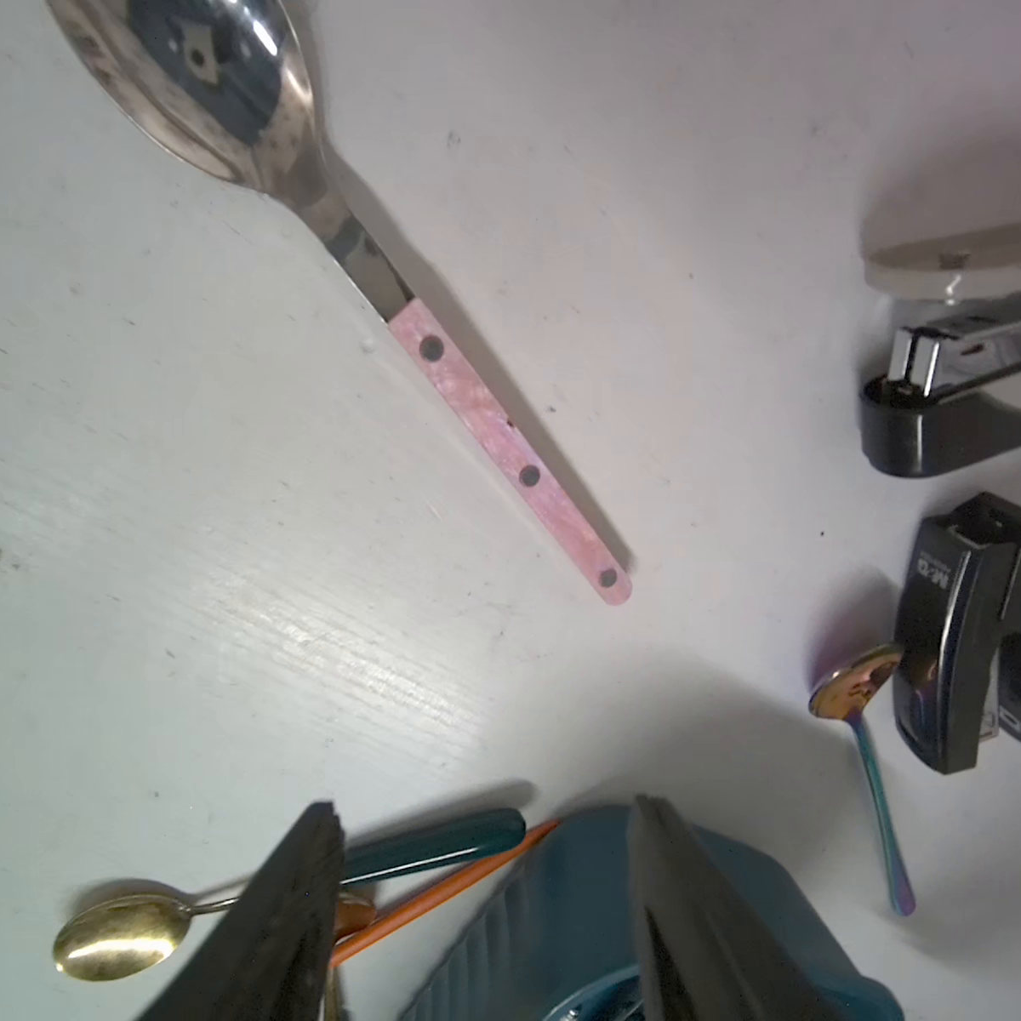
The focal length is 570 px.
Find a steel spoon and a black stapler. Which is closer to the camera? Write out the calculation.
Steel spoon: at (204, 69), depth ≈ 12.5 cm
Black stapler: at (981, 604), depth ≈ 19.6 cm
Depths: 12.5 < 19.6
Closer to the camera: steel spoon
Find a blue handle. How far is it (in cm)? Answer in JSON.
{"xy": [481, 835], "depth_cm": 22.4}
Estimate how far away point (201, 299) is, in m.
0.149
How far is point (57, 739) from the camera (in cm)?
19.3
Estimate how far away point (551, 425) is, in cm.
17.5
